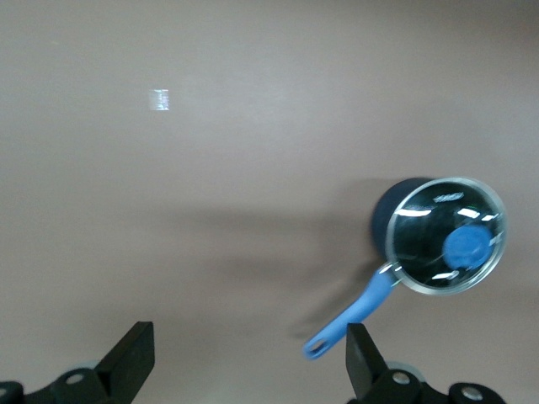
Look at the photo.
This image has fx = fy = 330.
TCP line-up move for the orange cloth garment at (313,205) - Not in this picture.
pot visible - Yes.
